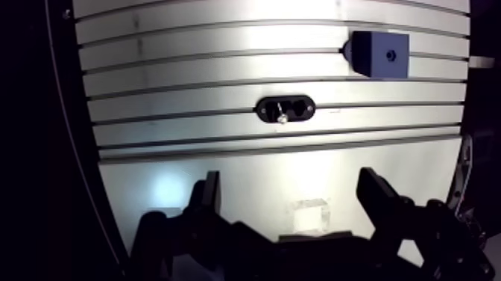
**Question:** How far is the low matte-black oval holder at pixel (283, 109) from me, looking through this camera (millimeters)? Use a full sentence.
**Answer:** Relative to the camera, the low matte-black oval holder at pixel (283, 109) sits at a depth of 481 mm.

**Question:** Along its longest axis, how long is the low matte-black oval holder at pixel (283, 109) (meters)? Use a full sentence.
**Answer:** The maximum extent of the low matte-black oval holder at pixel (283, 109) is roughly 0.109 m.

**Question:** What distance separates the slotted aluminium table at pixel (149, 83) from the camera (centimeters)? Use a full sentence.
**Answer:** The range from the camera to the slotted aluminium table at pixel (149, 83) is 47.4 cm.

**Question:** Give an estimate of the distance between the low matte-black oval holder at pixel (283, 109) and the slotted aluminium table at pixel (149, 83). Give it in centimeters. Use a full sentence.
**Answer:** The distance of the low matte-black oval holder at pixel (283, 109) from the slotted aluminium table at pixel (149, 83) is about 23.6 cm.

